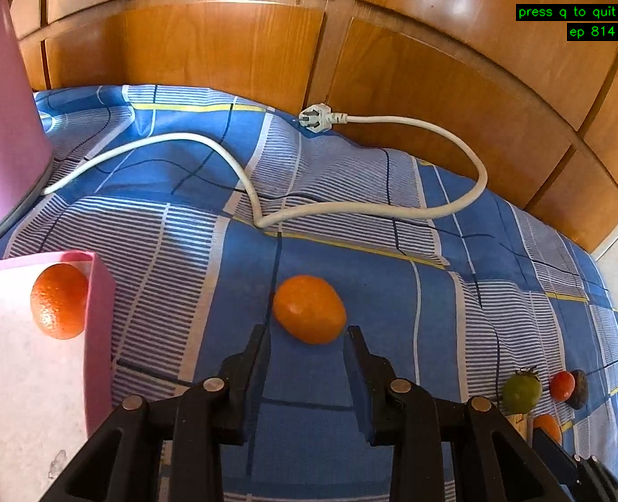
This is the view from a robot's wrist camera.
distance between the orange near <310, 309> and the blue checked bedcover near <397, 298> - 6.5 cm
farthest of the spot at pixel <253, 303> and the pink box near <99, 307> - the spot at pixel <253, 303>
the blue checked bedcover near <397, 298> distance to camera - 16.7 cm
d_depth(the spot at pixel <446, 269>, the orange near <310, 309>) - 6.8 cm
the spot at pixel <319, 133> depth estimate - 27.1 cm
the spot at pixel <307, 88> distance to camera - 25.7 cm
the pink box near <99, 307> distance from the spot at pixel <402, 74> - 32.0 cm
